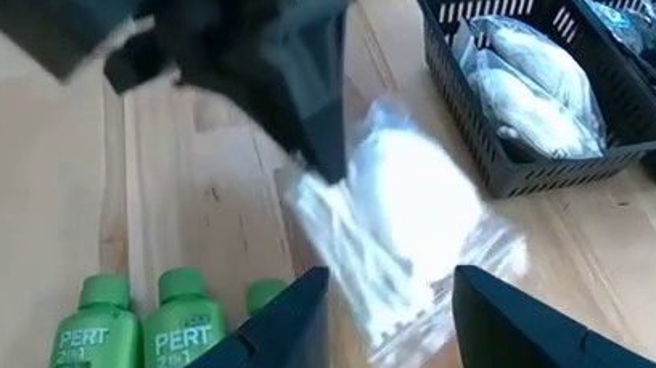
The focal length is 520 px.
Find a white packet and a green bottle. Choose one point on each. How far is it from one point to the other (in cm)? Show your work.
White packet: at (357, 220), depth ~ 22.4 cm
Green bottle: at (95, 349), depth ~ 23.2 cm
Difference across the image ~ 13.1 cm
Depth difference = 23.2 - 22.4 = 0.8 cm
Straight-line distance = sqrt(difference across the image**2 + depth difference**2) = sqrt(13.1**2 + 0.8**2) = 13.1 cm
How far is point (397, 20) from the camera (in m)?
0.42
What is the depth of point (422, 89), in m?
0.38
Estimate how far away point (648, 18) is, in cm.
34.6
